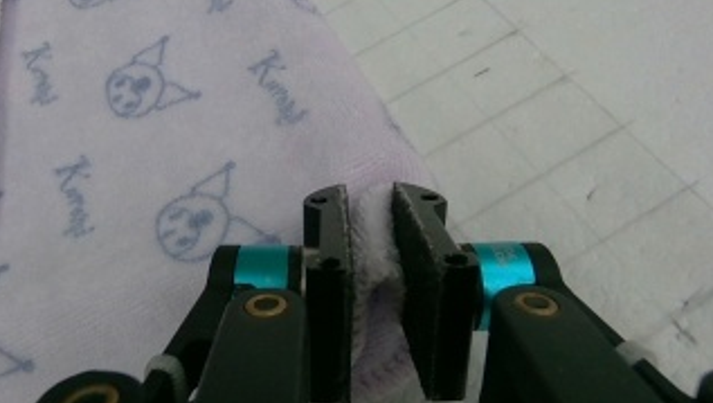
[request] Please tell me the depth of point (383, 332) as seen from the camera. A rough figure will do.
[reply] 4 inches
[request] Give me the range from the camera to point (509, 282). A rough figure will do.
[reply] 3 inches
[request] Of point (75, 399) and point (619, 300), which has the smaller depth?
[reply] point (75, 399)
